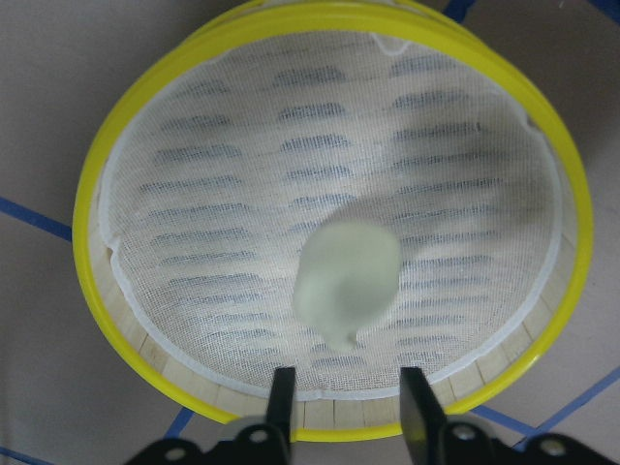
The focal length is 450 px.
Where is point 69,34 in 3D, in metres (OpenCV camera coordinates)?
(-0.111, -0.089, 0.202)

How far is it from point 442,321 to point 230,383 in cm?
12.0

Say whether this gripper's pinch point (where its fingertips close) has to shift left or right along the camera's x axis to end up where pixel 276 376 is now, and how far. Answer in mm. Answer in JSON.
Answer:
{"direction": "left", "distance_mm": 25}

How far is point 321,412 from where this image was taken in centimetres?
25.9

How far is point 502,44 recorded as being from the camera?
0.20m

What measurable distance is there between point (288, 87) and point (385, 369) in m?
0.16

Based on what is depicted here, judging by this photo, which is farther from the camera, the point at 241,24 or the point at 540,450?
the point at 241,24

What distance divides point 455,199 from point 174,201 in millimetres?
125

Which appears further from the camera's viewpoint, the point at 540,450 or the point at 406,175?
the point at 406,175

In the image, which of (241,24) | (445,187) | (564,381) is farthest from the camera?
(564,381)

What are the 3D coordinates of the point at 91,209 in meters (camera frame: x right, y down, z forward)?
(-0.089, -0.009, 0.180)

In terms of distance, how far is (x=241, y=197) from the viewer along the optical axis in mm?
200

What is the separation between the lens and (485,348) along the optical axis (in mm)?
234

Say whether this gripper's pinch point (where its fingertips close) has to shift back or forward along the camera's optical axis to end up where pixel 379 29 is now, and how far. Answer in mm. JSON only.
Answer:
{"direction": "back", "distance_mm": 21}

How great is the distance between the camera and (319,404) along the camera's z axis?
0.26m

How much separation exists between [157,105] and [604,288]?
26.9cm

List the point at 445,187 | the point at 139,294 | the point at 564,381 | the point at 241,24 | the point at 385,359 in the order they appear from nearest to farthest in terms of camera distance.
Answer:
the point at 241,24 → the point at 445,187 → the point at 139,294 → the point at 385,359 → the point at 564,381

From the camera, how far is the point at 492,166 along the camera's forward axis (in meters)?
0.19

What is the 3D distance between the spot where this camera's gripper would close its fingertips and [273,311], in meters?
0.08

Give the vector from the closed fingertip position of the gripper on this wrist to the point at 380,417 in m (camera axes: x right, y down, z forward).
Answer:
(0.026, 0.048, 0.096)

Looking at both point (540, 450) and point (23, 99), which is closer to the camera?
point (540, 450)

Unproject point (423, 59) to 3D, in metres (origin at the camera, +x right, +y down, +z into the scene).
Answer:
(0.040, -0.062, 0.162)

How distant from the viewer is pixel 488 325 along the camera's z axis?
0.23 metres

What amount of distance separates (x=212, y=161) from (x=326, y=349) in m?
0.12

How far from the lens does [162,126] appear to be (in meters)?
0.18

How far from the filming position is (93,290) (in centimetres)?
19.6

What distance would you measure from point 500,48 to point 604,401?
0.888ft
